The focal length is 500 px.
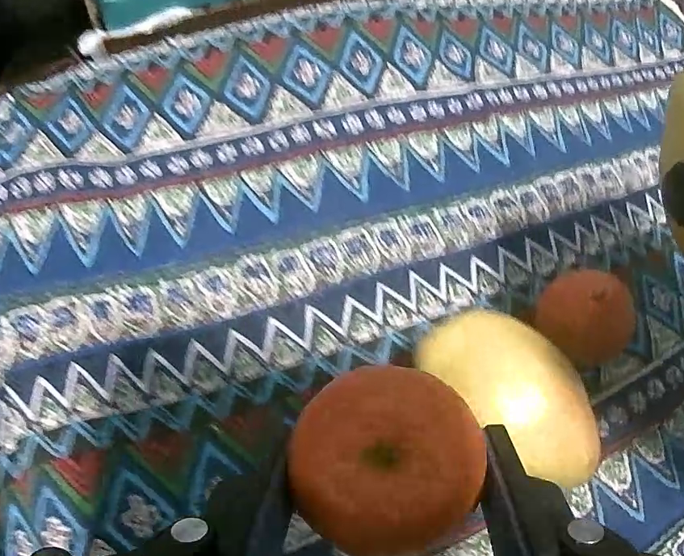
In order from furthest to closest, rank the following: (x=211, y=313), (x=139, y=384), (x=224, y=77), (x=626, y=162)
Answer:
(x=626, y=162) → (x=224, y=77) → (x=211, y=313) → (x=139, y=384)

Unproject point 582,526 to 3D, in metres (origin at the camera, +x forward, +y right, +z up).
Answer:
(0.068, 0.040, -0.041)

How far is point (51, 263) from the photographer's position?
202 mm

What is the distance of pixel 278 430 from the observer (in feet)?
0.636

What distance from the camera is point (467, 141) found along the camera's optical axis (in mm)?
286

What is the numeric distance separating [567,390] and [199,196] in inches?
7.55

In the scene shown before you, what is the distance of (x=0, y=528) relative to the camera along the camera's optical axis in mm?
159

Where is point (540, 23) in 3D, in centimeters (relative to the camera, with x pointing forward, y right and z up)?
(33.4, 15.2, 20.5)

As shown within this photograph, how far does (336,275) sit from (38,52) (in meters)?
0.721

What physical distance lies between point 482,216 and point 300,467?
0.201 m

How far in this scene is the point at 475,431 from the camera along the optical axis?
0.098 meters

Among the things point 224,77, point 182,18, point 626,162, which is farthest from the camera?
point 182,18

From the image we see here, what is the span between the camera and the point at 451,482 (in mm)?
90

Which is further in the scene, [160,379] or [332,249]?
[332,249]

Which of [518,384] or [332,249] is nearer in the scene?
[518,384]

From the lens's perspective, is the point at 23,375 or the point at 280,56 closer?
the point at 23,375

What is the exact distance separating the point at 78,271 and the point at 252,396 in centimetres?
9.9

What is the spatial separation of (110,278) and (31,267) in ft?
0.132

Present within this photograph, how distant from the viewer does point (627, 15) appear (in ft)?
1.154

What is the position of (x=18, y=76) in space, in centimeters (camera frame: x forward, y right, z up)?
(62.3, -52.3, 32.7)

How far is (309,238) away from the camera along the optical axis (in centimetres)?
24.3

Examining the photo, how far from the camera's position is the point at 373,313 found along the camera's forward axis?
0.228 meters

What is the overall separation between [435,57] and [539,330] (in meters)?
0.194
